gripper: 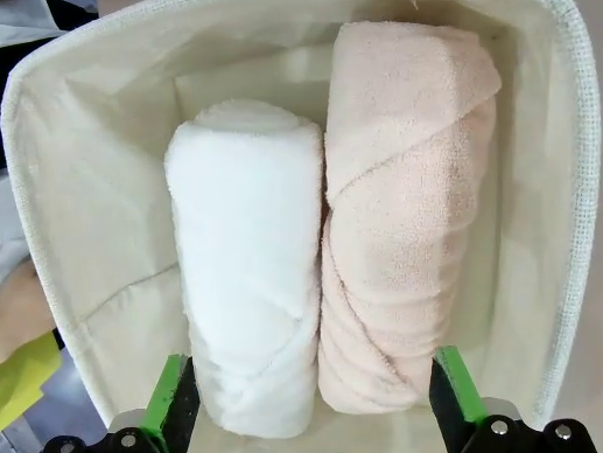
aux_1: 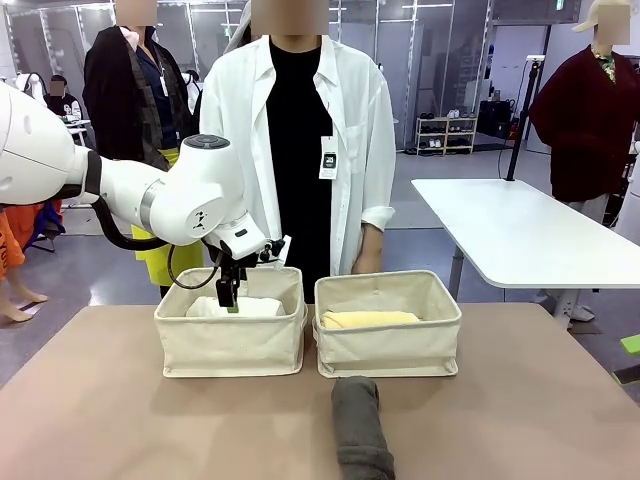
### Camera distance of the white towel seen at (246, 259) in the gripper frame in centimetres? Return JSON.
{"value_cm": 19.7}

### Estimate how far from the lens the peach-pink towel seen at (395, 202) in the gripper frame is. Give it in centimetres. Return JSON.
{"value_cm": 17.8}

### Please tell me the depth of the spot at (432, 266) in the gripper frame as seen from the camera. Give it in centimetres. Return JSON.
{"value_cm": 18.5}

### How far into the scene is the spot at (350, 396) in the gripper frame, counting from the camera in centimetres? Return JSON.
{"value_cm": 22.2}

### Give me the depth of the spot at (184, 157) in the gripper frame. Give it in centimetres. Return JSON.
{"value_cm": 17.9}

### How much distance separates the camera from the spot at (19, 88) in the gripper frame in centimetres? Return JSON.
{"value_cm": 14.6}

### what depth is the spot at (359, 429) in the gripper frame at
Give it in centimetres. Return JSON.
{"value_cm": 28.8}

